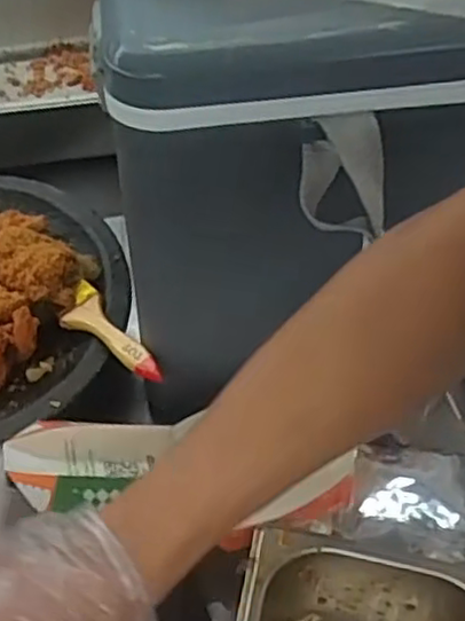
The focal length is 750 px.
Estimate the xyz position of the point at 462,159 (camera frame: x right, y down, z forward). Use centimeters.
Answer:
(13.2, -8.7, 47.7)

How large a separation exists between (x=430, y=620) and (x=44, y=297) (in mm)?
377

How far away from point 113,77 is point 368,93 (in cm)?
13.7

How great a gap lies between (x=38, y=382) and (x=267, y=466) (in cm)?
30.9

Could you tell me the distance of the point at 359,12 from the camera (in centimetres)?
42.3

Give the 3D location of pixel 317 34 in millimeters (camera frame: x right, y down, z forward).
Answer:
(42, -144, 421)

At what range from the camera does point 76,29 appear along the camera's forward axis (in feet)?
3.44

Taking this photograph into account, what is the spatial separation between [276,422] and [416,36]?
8.52 inches

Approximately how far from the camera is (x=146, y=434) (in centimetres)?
55.2

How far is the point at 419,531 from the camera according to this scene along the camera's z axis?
57.1 cm

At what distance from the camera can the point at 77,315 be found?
24.41 inches

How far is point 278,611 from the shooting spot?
1.728 ft

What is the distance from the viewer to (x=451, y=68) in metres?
0.43

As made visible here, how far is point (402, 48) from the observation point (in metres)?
0.42

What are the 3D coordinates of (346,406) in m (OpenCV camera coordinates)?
(0.051, 0.046, 0.358)

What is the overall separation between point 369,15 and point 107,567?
31.4cm

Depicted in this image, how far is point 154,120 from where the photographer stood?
419 mm
